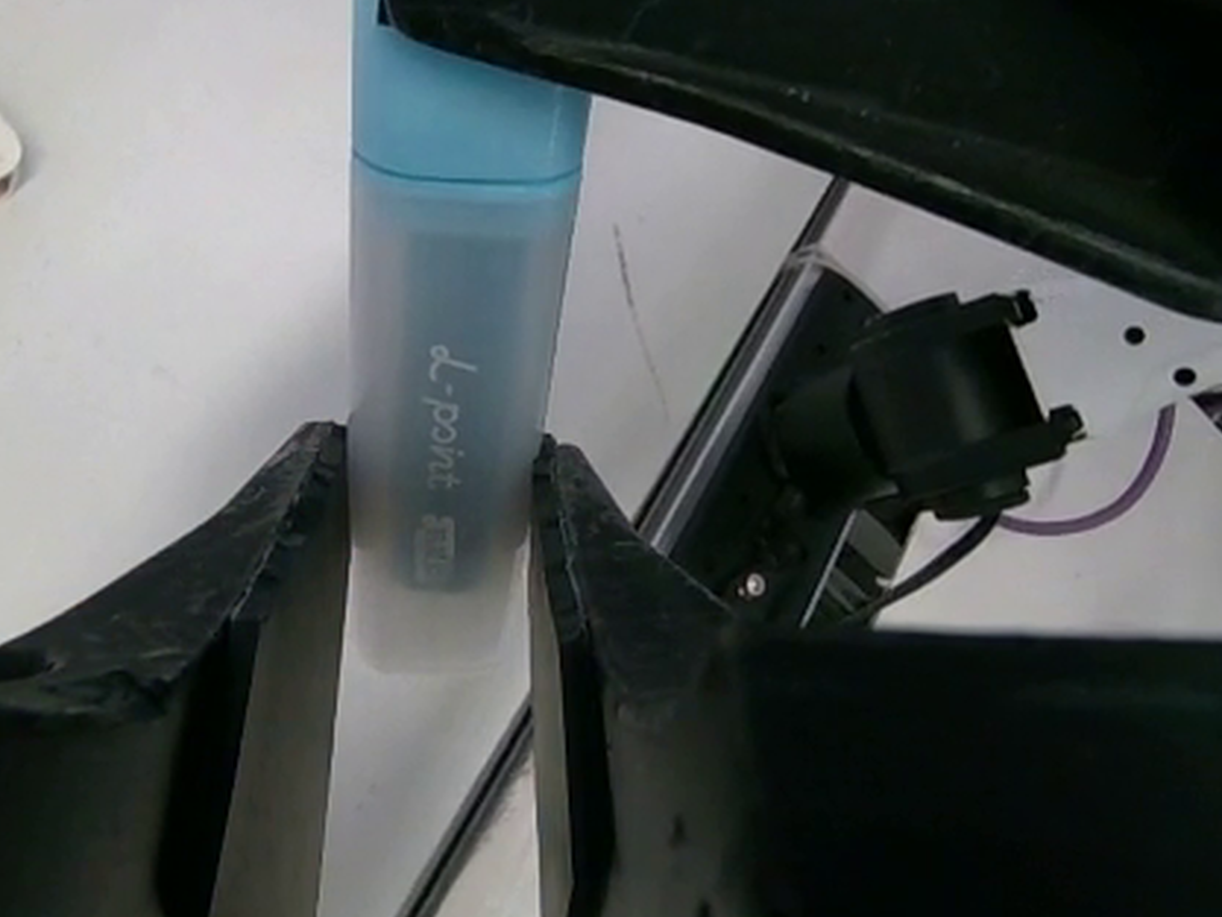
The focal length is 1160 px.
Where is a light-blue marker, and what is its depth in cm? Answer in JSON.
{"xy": [470, 147], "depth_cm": 11.2}
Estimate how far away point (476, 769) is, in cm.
44.9
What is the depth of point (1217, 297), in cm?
10.0
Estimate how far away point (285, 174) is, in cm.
49.2
